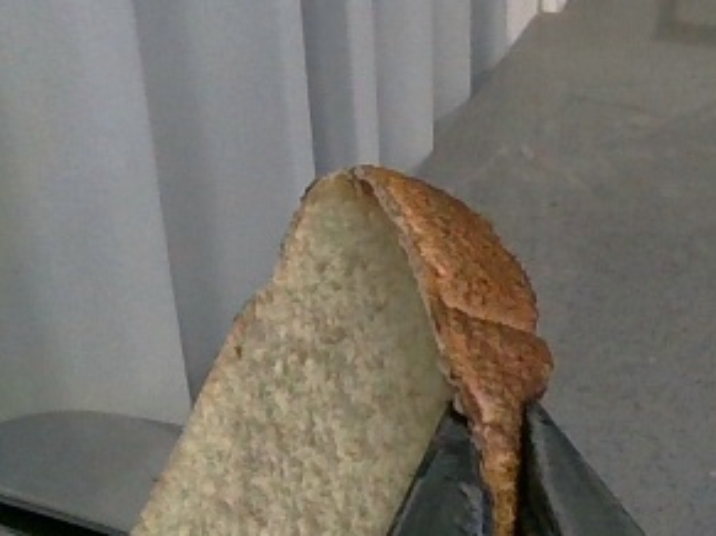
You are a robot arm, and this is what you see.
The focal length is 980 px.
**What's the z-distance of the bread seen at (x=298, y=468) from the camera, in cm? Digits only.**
12

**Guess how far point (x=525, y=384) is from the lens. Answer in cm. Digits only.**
10

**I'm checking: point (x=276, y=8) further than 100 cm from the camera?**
no

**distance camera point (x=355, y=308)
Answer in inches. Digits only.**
5

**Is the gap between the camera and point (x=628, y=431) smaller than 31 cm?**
no

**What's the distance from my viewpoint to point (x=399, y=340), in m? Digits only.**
0.11

